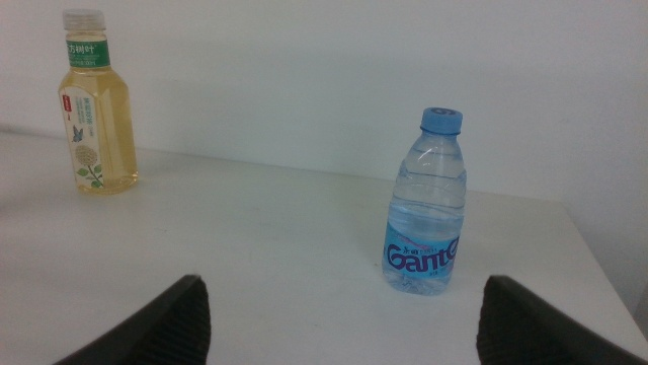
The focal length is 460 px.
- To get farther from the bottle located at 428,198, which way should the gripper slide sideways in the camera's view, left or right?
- left
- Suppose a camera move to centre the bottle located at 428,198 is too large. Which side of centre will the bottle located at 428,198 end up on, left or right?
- left
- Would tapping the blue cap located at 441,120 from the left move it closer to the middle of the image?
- no
